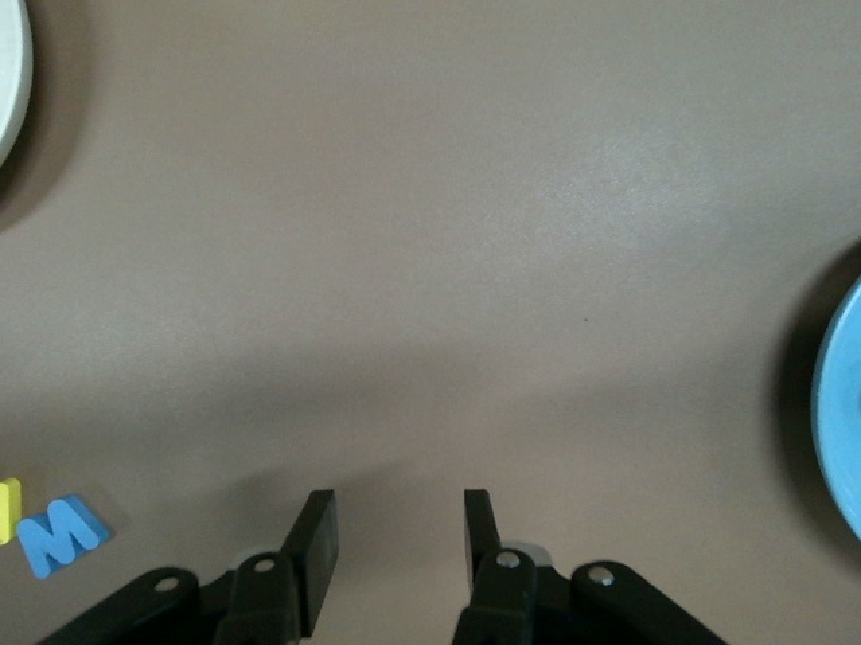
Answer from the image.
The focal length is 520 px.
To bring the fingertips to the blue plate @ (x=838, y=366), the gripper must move 201 mm right, 31 mm up and 80 mm forward.
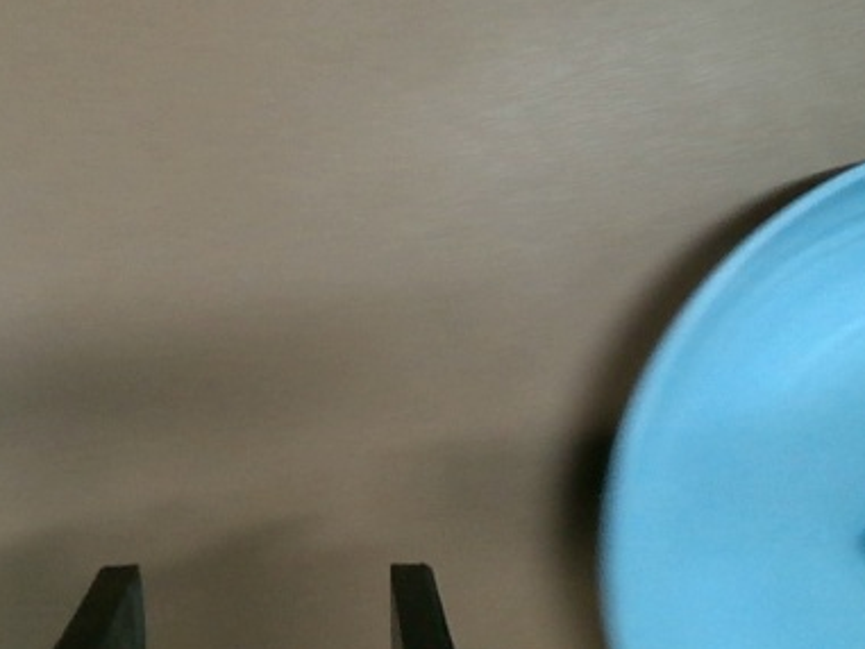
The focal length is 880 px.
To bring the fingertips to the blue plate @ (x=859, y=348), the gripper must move 146 mm right, 37 mm up and 58 mm forward.
